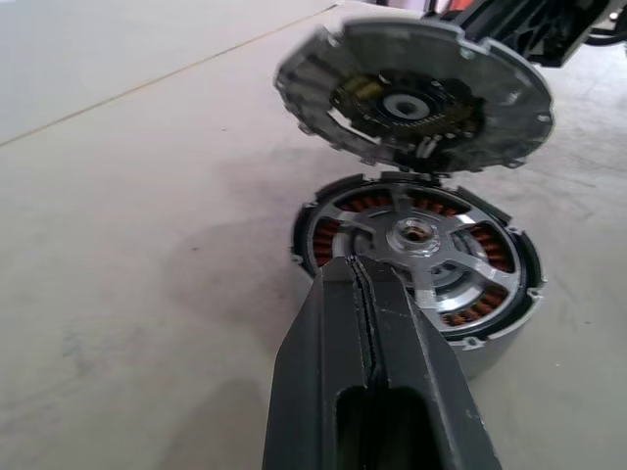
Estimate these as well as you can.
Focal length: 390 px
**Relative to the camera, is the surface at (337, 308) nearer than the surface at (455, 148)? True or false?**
True.

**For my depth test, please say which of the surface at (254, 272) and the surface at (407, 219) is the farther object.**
surface at (254, 272)

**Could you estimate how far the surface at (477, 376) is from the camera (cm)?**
13.7

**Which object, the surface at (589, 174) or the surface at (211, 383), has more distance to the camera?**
surface at (589, 174)

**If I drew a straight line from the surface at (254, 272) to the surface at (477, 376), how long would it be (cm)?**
9.7

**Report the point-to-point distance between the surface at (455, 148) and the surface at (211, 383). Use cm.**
12.3

